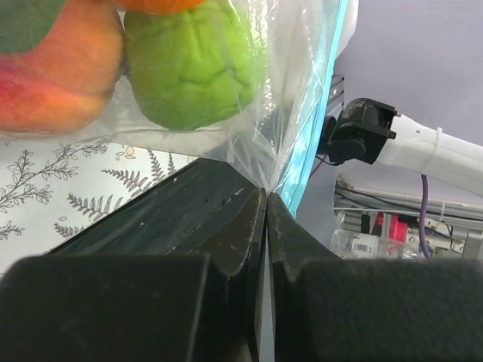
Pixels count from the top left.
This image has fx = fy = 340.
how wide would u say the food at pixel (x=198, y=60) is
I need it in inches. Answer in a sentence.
The width across the food at pixel (x=198, y=60) works out to 2.2 inches.

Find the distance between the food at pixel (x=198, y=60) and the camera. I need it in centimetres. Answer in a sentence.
Along the camera's viewing axis, the food at pixel (x=198, y=60) is 12.9 centimetres out.

